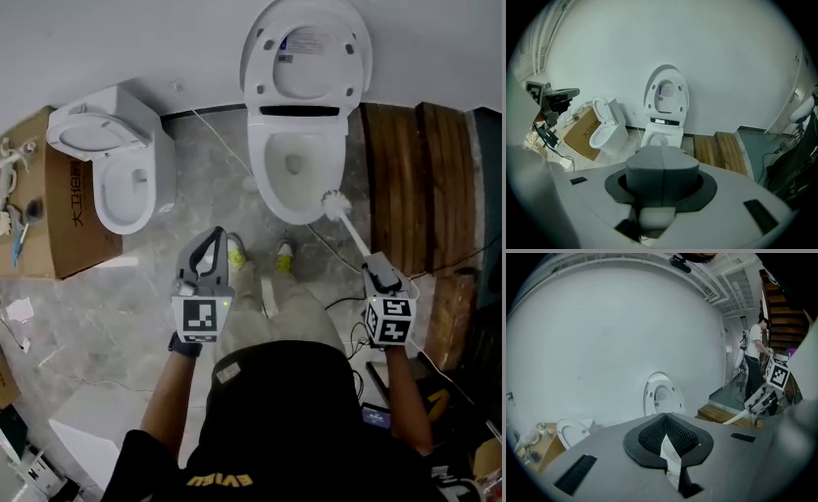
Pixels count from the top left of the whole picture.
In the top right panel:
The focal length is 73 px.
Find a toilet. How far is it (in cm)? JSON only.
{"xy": [663, 127], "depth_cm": 78.3}
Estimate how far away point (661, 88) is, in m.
0.65
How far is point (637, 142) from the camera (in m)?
1.21
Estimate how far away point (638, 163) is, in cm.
6.5
